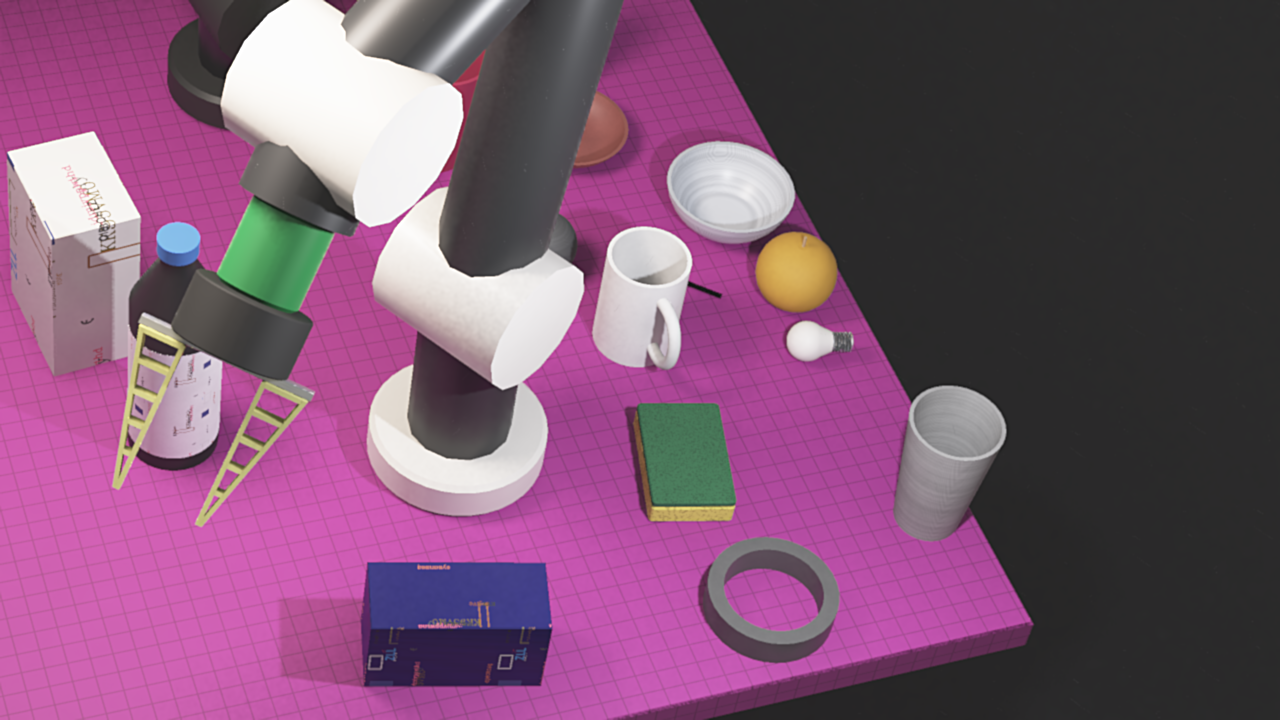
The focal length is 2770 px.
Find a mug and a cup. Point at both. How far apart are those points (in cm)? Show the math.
Mug: pixel (642, 298), depth: about 217.0 cm
Cup: pixel (945, 459), depth: about 206.3 cm
Offset in the image plane: about 25.7 cm
Depth offset = 217.0 - 206.3 = 10.7 cm
Straight-line distance = sqrt(offset in the image plane^2 + depth offset^2) = sqrt(25.7^2 + 10.7^2) = 27.8 cm
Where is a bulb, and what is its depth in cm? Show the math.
Pixel: (816, 341)
Opposite edges: (787, 341), (852, 341)
Size in the image = 852 - 787 = 65 px
Real size: about 5.5 cm
Depth = focal length * real size / size in the image = 2770 * 5.5 / 65 = 234.4 cm
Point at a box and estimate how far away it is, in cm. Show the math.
Pixel: (455, 624)
Opposite edges: (361, 624), (551, 624)
Size in the image = 551 - 361 = 190 px
Real size: about 13.3 cm
Depth = focal length * real size / size in the image = 2770 * 13.3 / 190 = 193.9 cm
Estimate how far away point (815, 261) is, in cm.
225.4
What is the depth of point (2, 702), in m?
1.931
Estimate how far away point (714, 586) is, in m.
2.059
